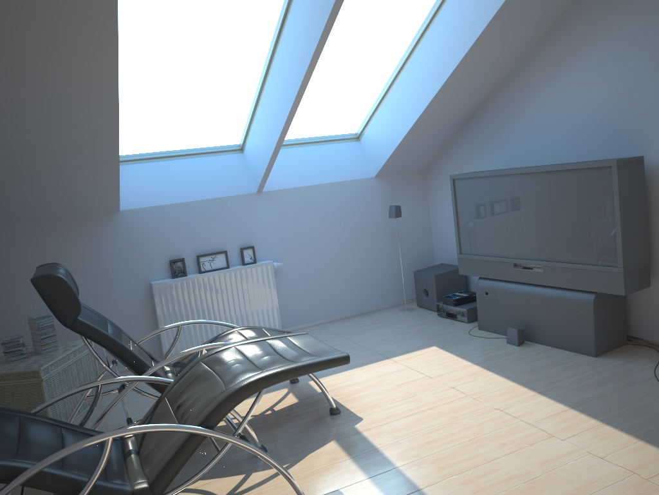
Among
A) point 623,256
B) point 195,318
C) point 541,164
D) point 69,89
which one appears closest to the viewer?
point 69,89

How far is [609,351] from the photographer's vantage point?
4.35 m

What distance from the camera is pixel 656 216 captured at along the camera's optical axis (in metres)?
4.14

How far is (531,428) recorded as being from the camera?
3.30 metres

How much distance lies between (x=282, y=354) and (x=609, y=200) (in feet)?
8.44

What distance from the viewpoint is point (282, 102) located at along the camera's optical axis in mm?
4755

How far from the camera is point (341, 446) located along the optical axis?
3370 mm

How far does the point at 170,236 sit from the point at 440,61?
297cm

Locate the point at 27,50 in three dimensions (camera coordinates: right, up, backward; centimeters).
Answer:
(-172, 112, -325)

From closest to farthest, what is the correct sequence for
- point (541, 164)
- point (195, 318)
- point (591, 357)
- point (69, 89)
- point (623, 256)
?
point (69, 89)
point (623, 256)
point (591, 357)
point (541, 164)
point (195, 318)

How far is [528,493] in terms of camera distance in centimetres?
268

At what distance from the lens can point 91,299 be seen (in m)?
5.23

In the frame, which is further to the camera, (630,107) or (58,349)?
(58,349)

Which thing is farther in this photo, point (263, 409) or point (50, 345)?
point (50, 345)

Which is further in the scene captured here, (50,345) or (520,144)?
(520,144)

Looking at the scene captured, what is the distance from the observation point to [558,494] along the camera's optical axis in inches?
104

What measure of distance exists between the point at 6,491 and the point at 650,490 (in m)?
2.73

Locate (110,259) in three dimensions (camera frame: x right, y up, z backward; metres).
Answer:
(-2.03, -0.11, -5.28)

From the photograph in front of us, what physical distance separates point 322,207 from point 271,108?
4.69ft

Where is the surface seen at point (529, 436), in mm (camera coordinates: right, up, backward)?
(1125, -1063, -3213)

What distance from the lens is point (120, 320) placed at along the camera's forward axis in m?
5.35

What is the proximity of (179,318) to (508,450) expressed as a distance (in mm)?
3391

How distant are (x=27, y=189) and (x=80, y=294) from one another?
3.70 feet
